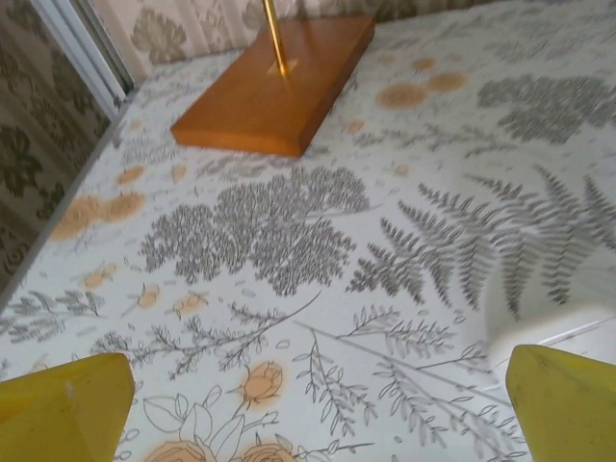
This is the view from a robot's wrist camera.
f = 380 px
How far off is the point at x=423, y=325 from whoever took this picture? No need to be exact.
18 cm.
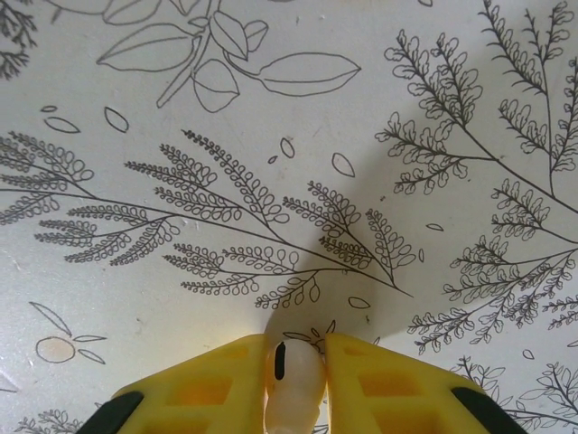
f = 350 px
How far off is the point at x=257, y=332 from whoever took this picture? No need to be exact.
9 cm.
